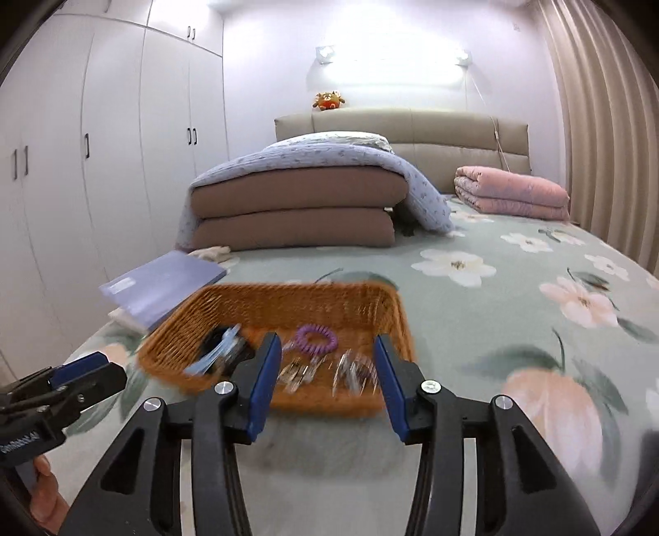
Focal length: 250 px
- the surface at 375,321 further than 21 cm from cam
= yes
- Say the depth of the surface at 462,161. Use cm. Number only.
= 138.9
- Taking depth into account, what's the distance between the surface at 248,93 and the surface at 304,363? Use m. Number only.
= 2.188
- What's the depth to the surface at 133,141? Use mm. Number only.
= 924
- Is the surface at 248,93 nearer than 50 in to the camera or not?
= no
